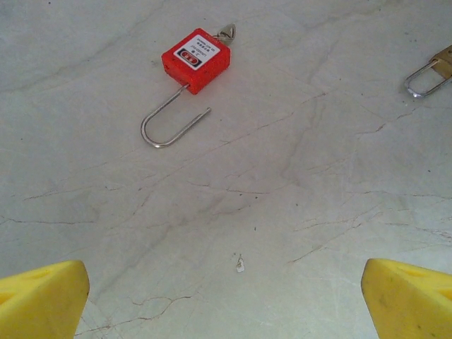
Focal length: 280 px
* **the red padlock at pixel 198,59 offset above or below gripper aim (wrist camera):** 0.055 m up
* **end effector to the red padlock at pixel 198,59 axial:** 0.175 m
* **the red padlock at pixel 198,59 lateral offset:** 0.019 m left
